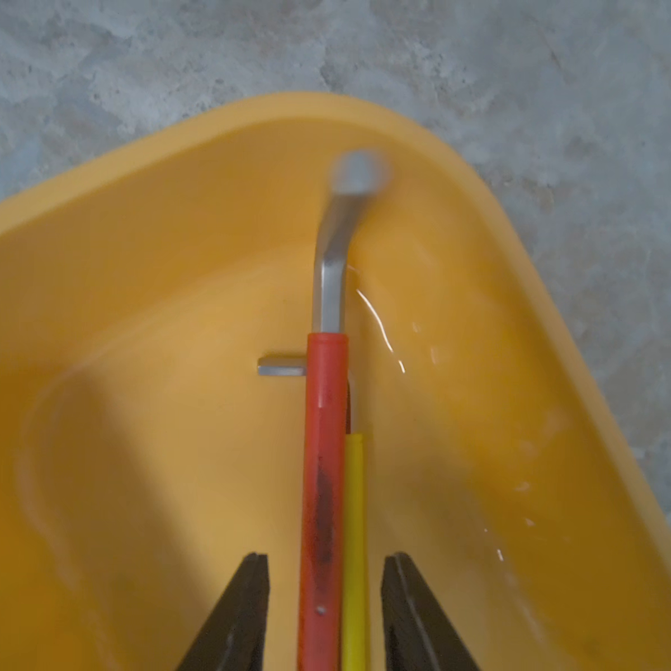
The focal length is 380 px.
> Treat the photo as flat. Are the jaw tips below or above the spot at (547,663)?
Above
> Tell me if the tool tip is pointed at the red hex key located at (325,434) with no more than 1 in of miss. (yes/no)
Yes
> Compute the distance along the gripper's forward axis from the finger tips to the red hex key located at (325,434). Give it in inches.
1.4 in
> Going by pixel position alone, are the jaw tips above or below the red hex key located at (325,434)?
Below
